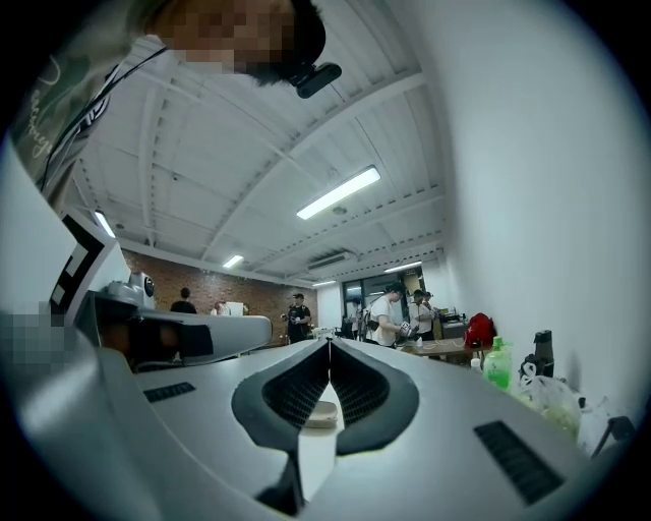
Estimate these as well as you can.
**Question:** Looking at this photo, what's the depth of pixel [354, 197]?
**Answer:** 2.363 m

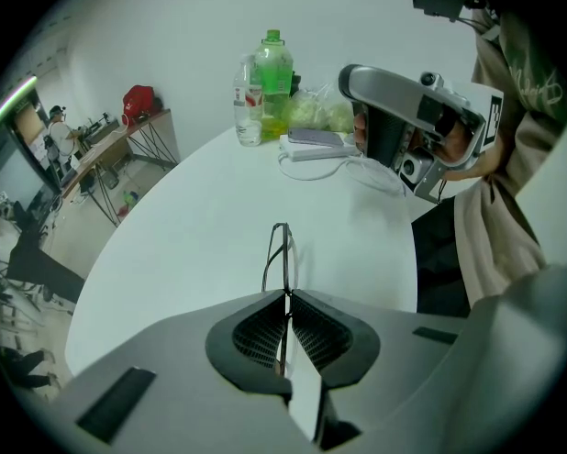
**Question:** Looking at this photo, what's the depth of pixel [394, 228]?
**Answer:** 0.246 m

